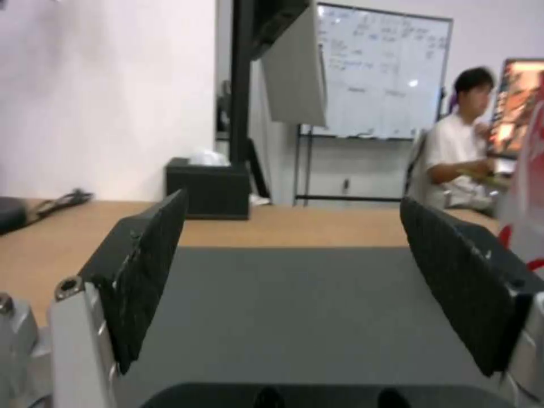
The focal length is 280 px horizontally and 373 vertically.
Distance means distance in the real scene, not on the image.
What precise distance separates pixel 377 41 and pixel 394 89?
1.464ft

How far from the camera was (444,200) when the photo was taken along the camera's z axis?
1.966 meters

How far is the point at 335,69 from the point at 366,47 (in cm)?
38.1

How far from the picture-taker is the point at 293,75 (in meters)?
1.823

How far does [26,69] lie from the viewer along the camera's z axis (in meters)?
0.646

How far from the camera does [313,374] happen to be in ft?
0.995

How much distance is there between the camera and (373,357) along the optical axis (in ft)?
1.089

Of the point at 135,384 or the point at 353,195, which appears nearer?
the point at 135,384

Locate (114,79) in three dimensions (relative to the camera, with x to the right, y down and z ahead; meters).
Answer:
(-0.397, -0.238, 0.686)

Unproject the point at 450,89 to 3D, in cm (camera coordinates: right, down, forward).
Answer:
(206.0, -101.1, 315.3)

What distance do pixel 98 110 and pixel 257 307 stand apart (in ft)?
1.933

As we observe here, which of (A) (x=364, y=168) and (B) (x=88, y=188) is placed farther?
(A) (x=364, y=168)

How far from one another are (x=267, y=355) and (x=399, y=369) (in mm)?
155

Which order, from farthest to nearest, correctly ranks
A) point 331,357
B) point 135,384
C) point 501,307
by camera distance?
point 331,357 > point 135,384 > point 501,307

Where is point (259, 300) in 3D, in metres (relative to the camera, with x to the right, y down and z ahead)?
(-0.018, 0.105, 0.408)

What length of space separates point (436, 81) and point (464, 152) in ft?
4.441

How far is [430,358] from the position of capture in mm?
338

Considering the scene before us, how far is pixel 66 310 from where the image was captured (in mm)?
70

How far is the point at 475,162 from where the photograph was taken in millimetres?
1670

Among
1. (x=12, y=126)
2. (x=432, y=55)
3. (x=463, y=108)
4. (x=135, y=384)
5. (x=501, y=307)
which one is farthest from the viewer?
(x=432, y=55)

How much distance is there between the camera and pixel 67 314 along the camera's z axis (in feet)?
0.227

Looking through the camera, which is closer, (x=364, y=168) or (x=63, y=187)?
(x=63, y=187)

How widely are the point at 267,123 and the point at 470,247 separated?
302.0 cm
